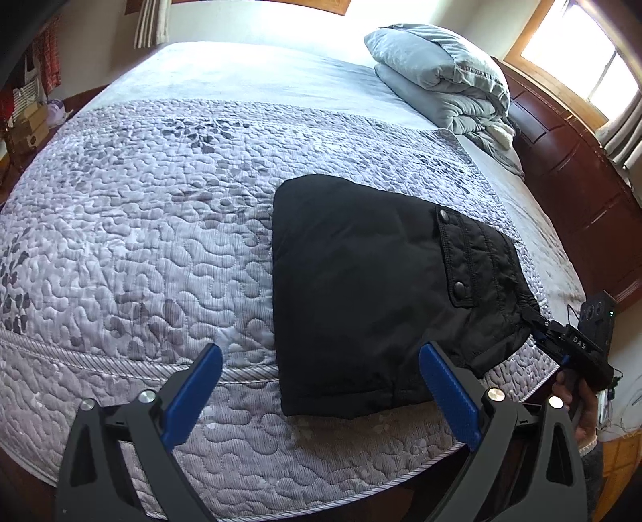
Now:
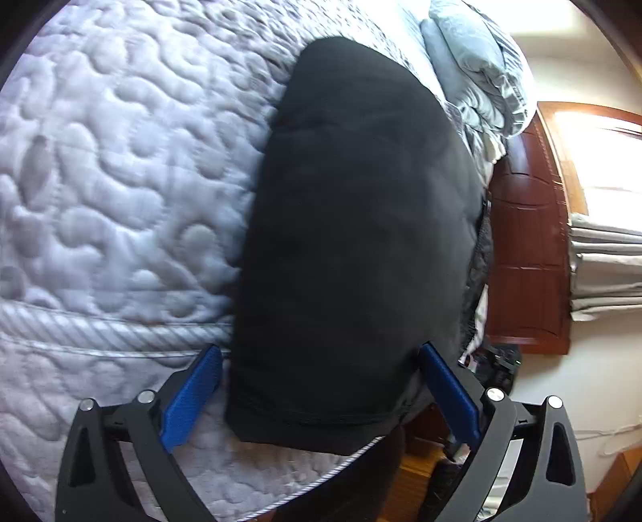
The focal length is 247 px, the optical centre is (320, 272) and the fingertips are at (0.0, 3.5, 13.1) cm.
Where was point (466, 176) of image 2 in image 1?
[392, 215]
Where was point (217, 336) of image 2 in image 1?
[276, 369]
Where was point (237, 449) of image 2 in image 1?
[298, 437]
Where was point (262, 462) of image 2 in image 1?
[320, 452]
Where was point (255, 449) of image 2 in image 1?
[314, 440]
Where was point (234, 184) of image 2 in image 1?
[265, 296]
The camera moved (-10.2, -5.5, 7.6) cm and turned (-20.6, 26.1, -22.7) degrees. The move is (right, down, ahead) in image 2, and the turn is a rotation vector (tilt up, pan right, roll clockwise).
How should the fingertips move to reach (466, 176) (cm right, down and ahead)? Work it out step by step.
In image 1: (392, 215)
Lens distortion: too large to triangulate
Depth by eye ≈ 14.2 cm
Right of the camera ≈ 10.2 cm
Down from the camera ≈ -6.8 cm
Offset = (right, down, depth) - fingertips = (10.2, -6.8, 14.2) - (0.0, 3.5, 13.1) = (10.2, -10.3, 1.1) cm
Between the fingers? no
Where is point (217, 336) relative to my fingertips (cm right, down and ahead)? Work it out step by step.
In image 1: (276, 369)
Lens distortion: small
Without the rotation = (276, 369) rotated by (20.6, -26.1, 22.7) degrees = (124, 234)
Disparity in y = 234 - 336 = -102 px
Pixels from centre = 234 - 272 = -38 px
Depth = (focal length · move down - pixels from centre · move ahead) / disparity = (247 · (-5.5) - (-38) · 7.6) / (-102) = (-1358.5 - (-288.8)) / (-102) = -1069.7 / (-102) = 10.5 cm
Right of the camera ≈ -4.8 cm
Down from the camera ≈ 3.0 cm
Offset = (right, down, depth) - fingertips = (-4.8, 3.0, 10.5) - (0.0, 3.5, 13.1) = (-4.8, -0.5, -2.6) cm
Between the fingers? maybe
